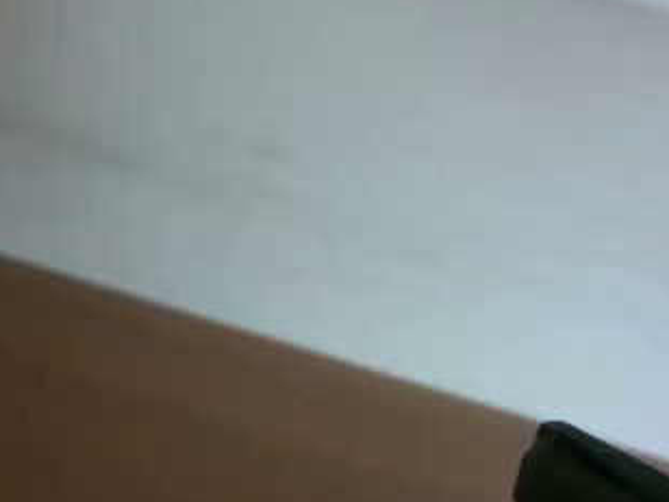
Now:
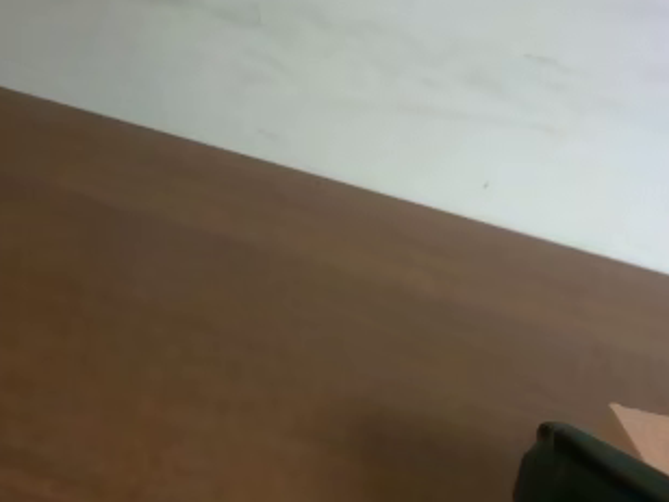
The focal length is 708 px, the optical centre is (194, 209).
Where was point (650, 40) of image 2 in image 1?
[568, 222]
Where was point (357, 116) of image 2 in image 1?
[306, 281]
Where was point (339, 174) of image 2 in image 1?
[291, 336]
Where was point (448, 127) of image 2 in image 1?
[391, 294]
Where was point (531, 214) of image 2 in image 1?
[471, 378]
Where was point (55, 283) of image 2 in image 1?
[10, 454]
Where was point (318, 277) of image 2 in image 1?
[268, 445]
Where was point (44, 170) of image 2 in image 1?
[5, 331]
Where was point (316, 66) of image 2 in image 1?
[268, 234]
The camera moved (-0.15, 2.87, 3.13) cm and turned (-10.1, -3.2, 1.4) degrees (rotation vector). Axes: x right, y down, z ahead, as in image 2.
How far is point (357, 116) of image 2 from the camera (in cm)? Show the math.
Same point in image 1: (306, 281)
Lens distortion: small
Without the rotation = (306, 281) rotated by (10.1, 3.2, -1.4) degrees = (347, 153)
Shift in y = 153 − 116 = 37 px
Pixels from centre = 153 − 209 = -56 px
Depth = (focal length × move down − pixels from centre × move ahead) ÷ shift = (708 × 2.87 − (-56) × 3.13) ÷ 37 = (2031.96 − (-175.28)) ÷ 37 = 2207.24 ÷ 37 = 59.7 cm
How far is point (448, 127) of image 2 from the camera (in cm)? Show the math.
Same point in image 1: (391, 294)
Lens distortion: small
Without the rotation = (391, 294) rotated by (10.1, 3.2, -1.4) degrees = (434, 164)
Shift in y = 164 − 127 = 37 px
Pixels from centre = 164 − 209 = -45 px
Depth = (focal length × move down − pixels from centre × move ahead) ÷ shift = (708 × 2.87 − (-45) × 3.13) ÷ 37 = (2031.96 − (-140.85)) ÷ 37 = 2172.81 ÷ 37 = 58.7 cm
